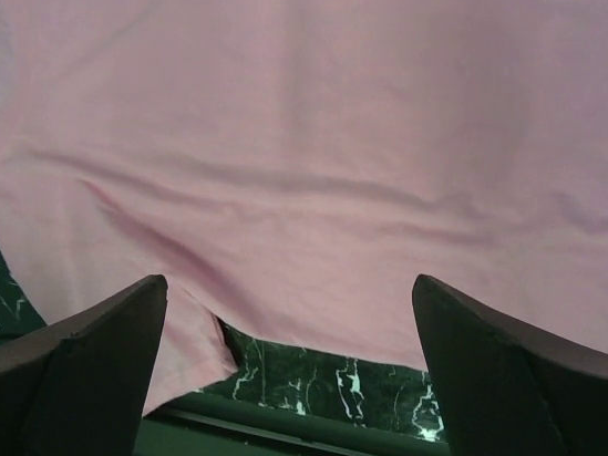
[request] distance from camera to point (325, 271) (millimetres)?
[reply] about 329 mm
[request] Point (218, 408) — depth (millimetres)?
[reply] about 395 mm
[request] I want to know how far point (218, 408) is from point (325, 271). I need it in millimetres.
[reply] about 177 mm
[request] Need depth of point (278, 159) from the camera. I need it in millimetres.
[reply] about 318 mm
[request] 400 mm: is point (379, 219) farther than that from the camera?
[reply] no
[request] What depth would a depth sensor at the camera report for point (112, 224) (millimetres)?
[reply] about 376 mm
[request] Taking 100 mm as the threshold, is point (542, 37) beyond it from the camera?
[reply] yes
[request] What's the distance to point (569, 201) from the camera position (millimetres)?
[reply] about 270 mm
